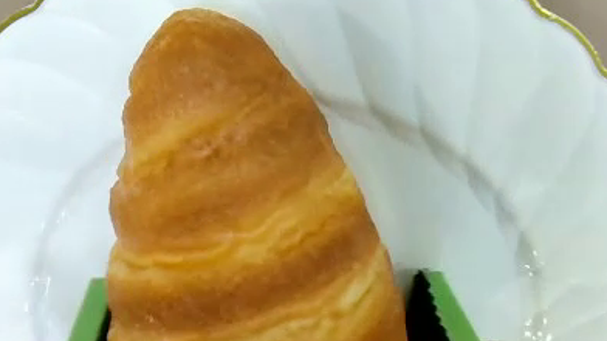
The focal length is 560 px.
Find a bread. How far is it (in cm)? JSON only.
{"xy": [242, 230], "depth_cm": 10.0}
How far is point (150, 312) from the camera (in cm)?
10.4
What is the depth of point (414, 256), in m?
0.136
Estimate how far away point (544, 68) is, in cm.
11.1
